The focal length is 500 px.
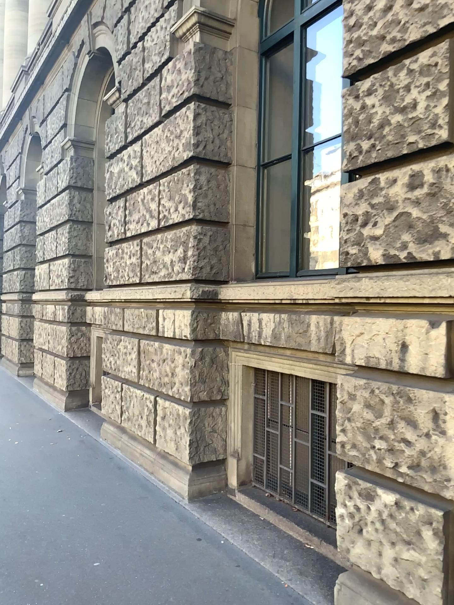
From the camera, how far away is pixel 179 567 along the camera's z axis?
10.1ft

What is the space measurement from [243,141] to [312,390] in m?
2.24

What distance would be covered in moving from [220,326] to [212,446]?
1.01 meters

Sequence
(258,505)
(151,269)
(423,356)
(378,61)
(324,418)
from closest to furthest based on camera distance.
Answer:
(423,356) < (378,61) < (324,418) < (258,505) < (151,269)

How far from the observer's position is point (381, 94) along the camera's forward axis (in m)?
2.46

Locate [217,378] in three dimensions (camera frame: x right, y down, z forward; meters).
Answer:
(-0.07, 0.69, 4.17)

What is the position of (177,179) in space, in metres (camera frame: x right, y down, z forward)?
(-0.44, -1.05, 4.48)

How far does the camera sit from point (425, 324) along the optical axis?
2262 millimetres

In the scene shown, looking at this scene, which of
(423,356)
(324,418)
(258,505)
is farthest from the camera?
(258,505)

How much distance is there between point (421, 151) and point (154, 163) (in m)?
3.06

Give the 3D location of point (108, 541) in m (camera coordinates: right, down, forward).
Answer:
(-0.79, 1.66, 3.37)

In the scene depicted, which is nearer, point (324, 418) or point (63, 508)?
point (324, 418)

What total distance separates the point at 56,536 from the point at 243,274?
244cm

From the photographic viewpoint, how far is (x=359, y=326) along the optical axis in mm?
2568

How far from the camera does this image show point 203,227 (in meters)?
4.20

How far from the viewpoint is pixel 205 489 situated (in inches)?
164

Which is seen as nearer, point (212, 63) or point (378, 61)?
point (378, 61)

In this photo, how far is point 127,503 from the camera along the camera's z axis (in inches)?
157

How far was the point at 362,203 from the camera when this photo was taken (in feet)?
8.31

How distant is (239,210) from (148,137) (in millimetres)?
1332

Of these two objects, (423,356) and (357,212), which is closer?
(423,356)

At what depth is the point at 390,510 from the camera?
2.34 meters

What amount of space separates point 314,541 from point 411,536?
46.1 inches
